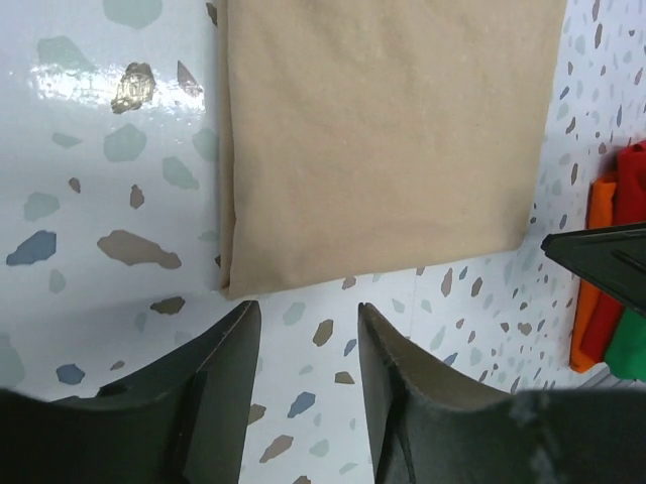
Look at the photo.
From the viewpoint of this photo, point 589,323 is 42.5 cm away.
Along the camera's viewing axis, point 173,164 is 15.3 cm out.
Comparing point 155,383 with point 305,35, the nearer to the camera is point 155,383.
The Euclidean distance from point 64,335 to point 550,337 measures 43.0 cm.
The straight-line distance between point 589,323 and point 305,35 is 42.6 cm.
